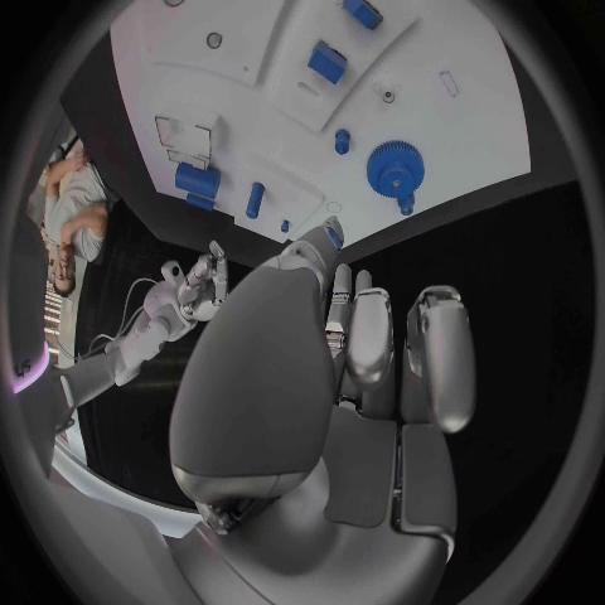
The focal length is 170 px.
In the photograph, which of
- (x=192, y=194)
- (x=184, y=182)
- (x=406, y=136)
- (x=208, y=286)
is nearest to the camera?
(x=406, y=136)

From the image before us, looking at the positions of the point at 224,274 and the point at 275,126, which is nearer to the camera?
the point at 275,126

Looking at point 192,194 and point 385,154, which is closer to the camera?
point 385,154

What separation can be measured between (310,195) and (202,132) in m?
0.137

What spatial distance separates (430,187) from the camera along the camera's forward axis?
143mm

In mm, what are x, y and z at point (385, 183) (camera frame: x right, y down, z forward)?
(81, -96, 143)

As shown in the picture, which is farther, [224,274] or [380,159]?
[224,274]

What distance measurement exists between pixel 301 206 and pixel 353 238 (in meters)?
0.114

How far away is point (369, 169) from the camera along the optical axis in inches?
5.64

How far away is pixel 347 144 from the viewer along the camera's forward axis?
124 mm

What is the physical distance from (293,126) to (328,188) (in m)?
0.081

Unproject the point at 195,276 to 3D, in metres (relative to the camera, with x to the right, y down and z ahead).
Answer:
(-0.179, -0.035, 0.246)

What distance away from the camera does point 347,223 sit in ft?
0.829

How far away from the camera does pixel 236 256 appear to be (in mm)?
487

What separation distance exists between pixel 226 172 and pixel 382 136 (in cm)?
19.2

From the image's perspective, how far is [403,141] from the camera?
0.372ft

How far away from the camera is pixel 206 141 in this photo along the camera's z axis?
12.5cm

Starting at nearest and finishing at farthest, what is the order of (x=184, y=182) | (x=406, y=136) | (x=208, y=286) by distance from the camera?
1. (x=406, y=136)
2. (x=184, y=182)
3. (x=208, y=286)

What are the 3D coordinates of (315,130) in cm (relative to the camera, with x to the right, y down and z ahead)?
(1.0, -12.3, 12.2)

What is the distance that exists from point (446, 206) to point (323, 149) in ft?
0.544

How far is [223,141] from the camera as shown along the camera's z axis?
0.146 m

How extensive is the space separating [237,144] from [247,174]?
3.3 cm

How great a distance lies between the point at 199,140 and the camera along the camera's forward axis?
123 millimetres
